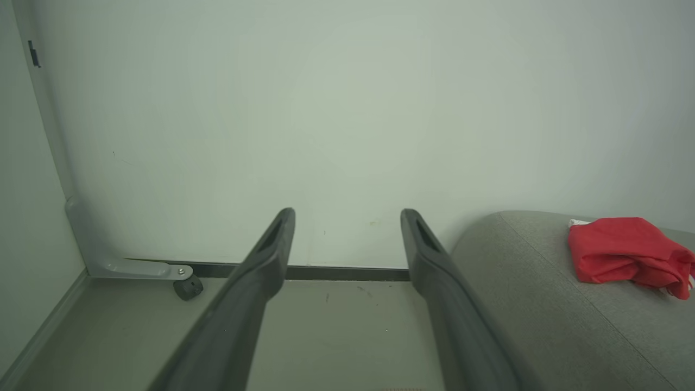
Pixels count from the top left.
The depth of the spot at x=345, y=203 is 63.8 cm.
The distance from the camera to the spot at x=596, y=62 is 54.4 cm.
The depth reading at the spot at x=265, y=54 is 44.2 cm.
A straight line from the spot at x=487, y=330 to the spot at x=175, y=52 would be 55.1 cm long.
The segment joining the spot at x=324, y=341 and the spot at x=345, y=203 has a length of 32.8 cm.
